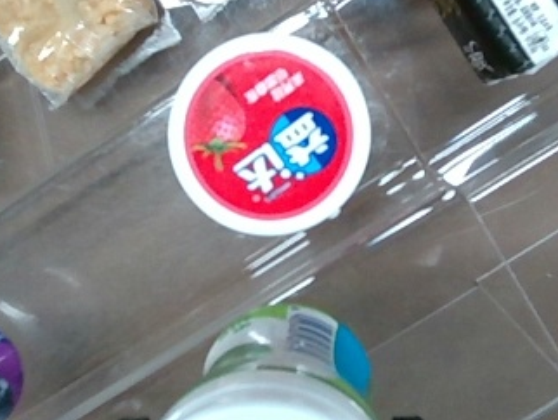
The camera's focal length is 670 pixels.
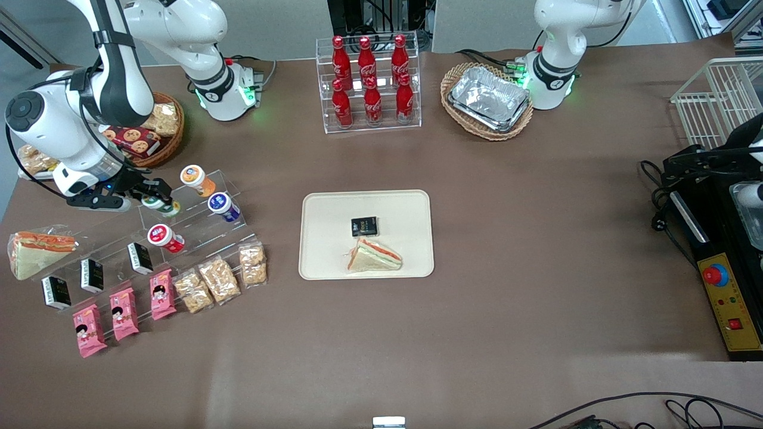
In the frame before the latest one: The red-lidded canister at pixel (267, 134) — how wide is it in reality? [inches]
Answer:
2.2
